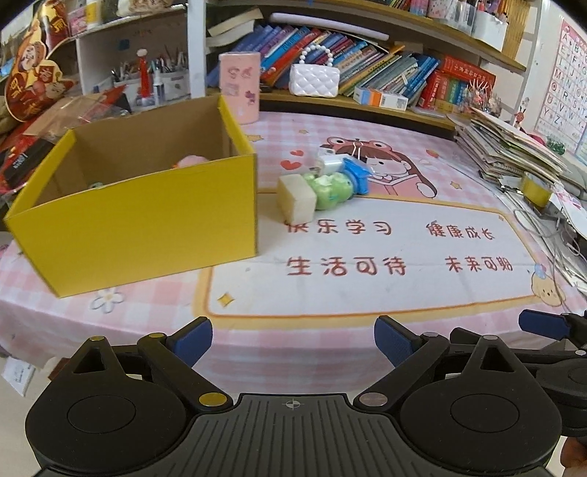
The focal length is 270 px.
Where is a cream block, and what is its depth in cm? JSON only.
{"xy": [296, 198], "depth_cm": 30.2}
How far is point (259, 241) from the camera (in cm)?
30.7
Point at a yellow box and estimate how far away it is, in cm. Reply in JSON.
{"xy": [139, 228], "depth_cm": 21.4}
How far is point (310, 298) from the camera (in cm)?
26.1
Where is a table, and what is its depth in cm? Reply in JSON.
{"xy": [367, 294], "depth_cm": 26.9}
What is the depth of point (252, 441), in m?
0.05
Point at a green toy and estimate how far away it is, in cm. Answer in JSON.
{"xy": [332, 191], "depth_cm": 33.4}
